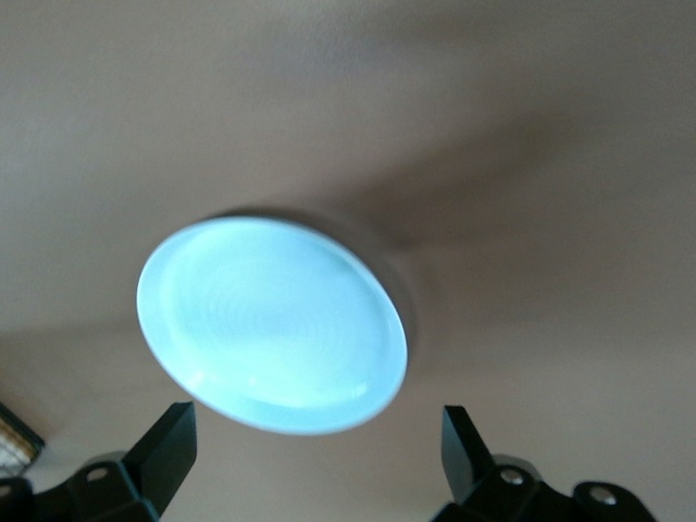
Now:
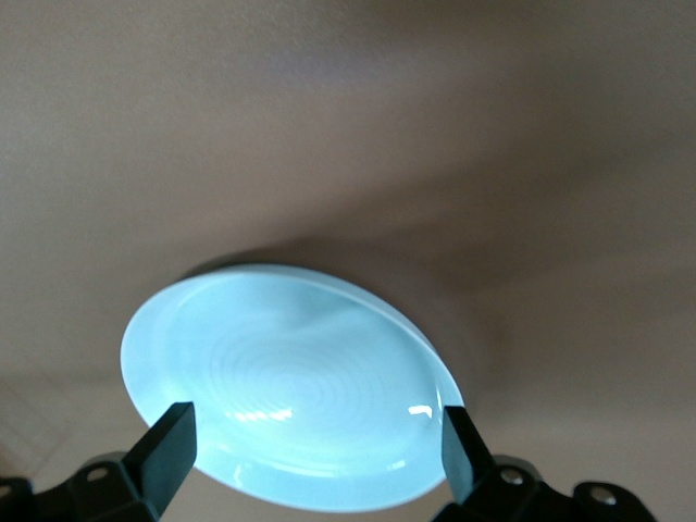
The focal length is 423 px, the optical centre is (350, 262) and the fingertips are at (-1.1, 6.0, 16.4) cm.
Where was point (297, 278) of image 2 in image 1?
[290, 231]
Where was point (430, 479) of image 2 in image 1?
[385, 398]
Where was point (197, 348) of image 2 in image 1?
[198, 294]
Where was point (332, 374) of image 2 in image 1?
[308, 316]
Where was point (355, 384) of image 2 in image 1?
[323, 324]
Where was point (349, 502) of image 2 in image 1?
[321, 425]
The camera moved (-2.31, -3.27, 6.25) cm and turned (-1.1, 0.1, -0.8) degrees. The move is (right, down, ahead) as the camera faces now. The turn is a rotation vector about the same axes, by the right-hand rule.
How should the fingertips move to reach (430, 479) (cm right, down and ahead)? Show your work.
Match in image 1: (385, 398)
Lens distortion: small
Corrected for the turn = (385, 398) rotated by (1.1, -0.1, 0.8) degrees = (382, 390)
Parallax in y = 390 − 479 = -89 px
Pixels from centre = 390 − 262 = 128 px
Depth = (focal length × move down − pixels from centre × move ahead) / parallax = (423 × (-3.27) − 128 × 6.25) / (-89) = (-1383.21 − 800) / (-89) = -2183.21 / (-89) = 24.5 cm
Right of the camera = (x − centre x) × depth / focal length = (430 − 350) × 24.5 / 423 = 4.6 cm
Down from the camera = (y − centre y) × depth / focal length = (479 − 262) × 24.5 / 423 = 12.6 cm
From the fingertips = (right, down, depth) − fingertips = (4.6, 12.6, 24.5) − (-1.1, 6.0, 16.4) = (5.7, 6.6, 8.1) cm
Between the fingers? no
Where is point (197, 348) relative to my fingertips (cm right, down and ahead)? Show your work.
Match in image 1: (198, 294)
Lens distortion: small
Corrected for the turn = (198, 294) rotated by (1.1, -0.1, 0.8) degrees = (197, 284)
Parallax in y = 284 − 348 = -64 px
Pixels from centre = 284 − 262 = 22 px
Depth = (focal length × move down − pixels from centre × move ahead) / parallax = (423 × (-3.27) − 22 × 6.25) / (-64) = (-1383.21 − 137.5) / (-64) = -1520.71 / (-64) = 23.8 cm
Right of the camera = (x − centre x) × depth / focal length = (197 − 350) × 23.8 / 423 = -8.6 cm
Down from the camera = (y − centre y) × depth / focal length = (348 − 262) × 23.8 / 423 = 4.8 cm
From the fingertips = (right, down, depth) − fingertips = (-8.6, 4.8, 23.8) − (-1.1, 6.0, 16.4) = (-7.5, -1.2, 7.4) cm
Between the fingers? no
